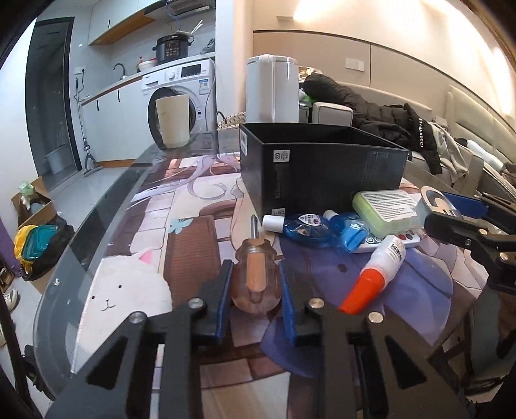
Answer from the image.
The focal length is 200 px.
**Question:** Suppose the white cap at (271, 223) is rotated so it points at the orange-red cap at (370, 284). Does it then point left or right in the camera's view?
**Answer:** right

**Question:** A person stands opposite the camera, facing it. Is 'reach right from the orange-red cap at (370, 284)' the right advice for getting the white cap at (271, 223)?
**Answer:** yes

